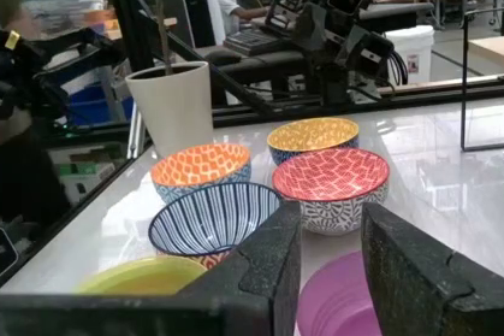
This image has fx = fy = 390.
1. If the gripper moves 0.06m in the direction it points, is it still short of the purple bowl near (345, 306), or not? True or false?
true
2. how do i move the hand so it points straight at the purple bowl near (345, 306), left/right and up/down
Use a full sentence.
For a straight-on approach to the purple bowl near (345, 306), shift the end effector 0.029m to the right and 0.165m down.
